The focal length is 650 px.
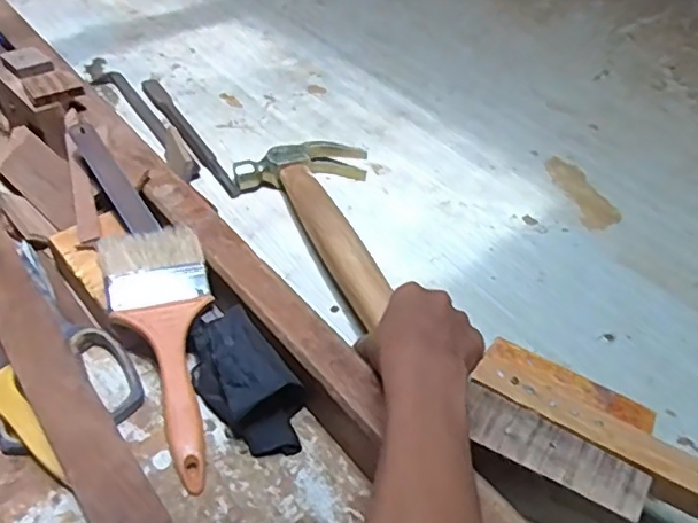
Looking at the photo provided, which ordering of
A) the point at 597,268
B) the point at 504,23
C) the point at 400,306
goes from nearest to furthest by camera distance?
the point at 400,306
the point at 597,268
the point at 504,23

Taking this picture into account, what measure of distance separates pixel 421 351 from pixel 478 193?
31.7 centimetres

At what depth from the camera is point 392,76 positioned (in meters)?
0.813

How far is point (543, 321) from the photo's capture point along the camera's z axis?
519 mm

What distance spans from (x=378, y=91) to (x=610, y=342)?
42.0 centimetres

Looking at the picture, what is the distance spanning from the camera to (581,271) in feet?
1.849

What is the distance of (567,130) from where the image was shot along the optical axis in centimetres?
72.7

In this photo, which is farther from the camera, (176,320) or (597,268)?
(597,268)

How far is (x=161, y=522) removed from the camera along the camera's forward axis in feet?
1.123

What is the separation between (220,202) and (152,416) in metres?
0.232

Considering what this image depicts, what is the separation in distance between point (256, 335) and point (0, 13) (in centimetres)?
57.4

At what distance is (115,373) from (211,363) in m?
0.079

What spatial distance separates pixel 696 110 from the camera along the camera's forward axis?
78.7cm

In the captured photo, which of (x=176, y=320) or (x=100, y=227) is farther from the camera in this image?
(x=100, y=227)

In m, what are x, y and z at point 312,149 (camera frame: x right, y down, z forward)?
(-0.035, -0.108, 0.627)

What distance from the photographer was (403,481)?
0.268 meters

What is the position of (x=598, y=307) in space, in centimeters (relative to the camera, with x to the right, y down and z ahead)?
(20.4, 3.8, 53.1)

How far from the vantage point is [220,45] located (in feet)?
2.748

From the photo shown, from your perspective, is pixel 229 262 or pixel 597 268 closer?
pixel 229 262

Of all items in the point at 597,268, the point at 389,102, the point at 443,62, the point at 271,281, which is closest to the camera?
the point at 271,281

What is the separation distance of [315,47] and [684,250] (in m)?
0.515

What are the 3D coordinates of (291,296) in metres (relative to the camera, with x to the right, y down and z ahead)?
(-0.041, 0.025, 0.455)

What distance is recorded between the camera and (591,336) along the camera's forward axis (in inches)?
20.08
